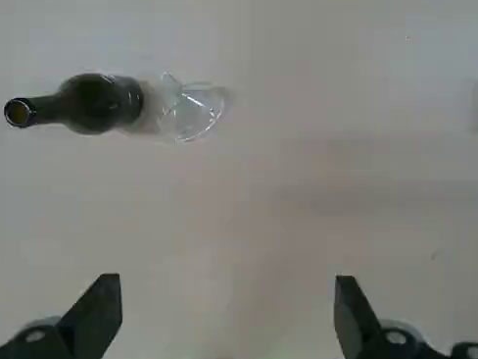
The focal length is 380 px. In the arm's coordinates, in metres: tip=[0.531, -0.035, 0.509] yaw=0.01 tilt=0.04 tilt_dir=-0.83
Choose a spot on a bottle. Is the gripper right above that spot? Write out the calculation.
Bottle: at (95, 104)
Where the gripper would land: (243, 143)
Offset right in the image ≈ -0.188 m
Offset up in the image ≈ 0.071 m
Image right, in the arm's axes = (cos(yaw), sin(yaw)) = (cos(0.01), sin(0.01)) = (1.000, 0.010)
Image up, in the arm's axes = (-sin(yaw), cos(yaw)) = (-0.010, 1.000)
Move = offset right · image right + offset up · image up = -0.188 · (1.000, 0.010) + 0.071 · (-0.010, 1.000) = (-0.189, 0.069) m
Goal = tip + move = (0.531, -0.035) + (-0.189, 0.069) = (0.342, 0.034) m
Length of the move = √((-0.189)² + 0.069²) = 0.201 m
Lined up (within 0.02 m)? 0.201 ≥ 0.02, so no
